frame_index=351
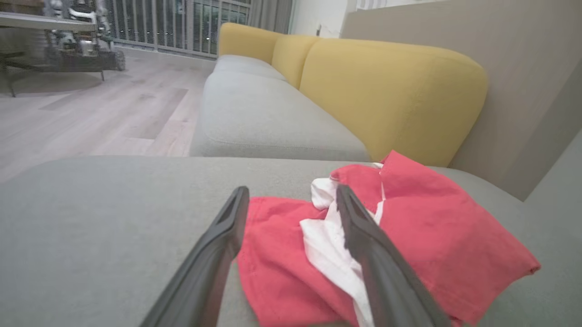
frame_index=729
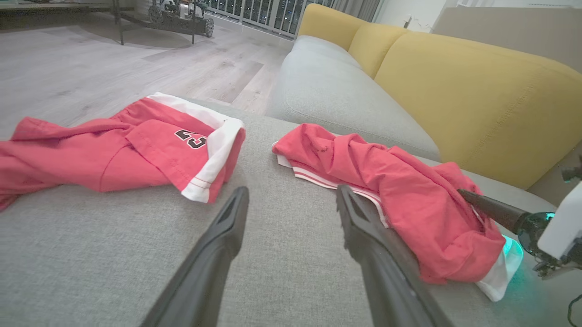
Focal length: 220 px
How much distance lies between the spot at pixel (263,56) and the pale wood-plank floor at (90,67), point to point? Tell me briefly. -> Best guess: 181.1 cm.
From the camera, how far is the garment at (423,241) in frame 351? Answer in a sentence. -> I'd say 20.1 cm.
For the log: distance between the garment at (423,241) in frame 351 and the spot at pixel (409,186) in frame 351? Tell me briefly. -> Estimated: 7.5 cm.
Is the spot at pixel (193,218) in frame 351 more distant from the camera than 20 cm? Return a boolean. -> true
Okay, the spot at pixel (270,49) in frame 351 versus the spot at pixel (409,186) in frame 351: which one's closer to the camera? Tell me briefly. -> the spot at pixel (409,186) in frame 351
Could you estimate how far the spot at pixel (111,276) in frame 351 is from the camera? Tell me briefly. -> About 19.5 cm from the camera.
